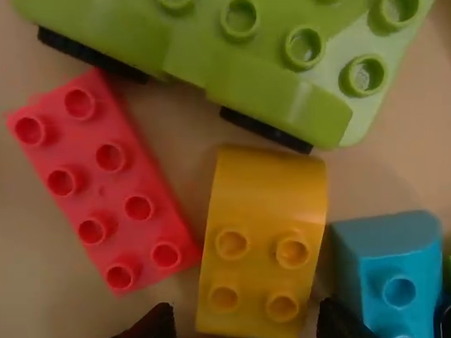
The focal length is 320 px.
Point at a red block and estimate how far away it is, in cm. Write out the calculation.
Location: (107, 183)
Edges: (50, 91), (166, 276)
Size in pixels = sqrt((166 - 50)^2 + (276 - 91)^2) = 218 px
True size ≈ 6.3 cm
Depth = focal length * true size / size in pixels = 320 * 6.3 / 218 = 9.2 cm
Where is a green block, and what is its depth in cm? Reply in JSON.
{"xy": [223, 58], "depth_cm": 7.5}
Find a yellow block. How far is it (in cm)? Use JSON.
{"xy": [263, 199], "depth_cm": 8.6}
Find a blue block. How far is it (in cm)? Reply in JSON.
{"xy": [396, 257], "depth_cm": 8.5}
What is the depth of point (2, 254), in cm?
11.4
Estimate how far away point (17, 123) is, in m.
0.090
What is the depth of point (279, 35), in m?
0.075
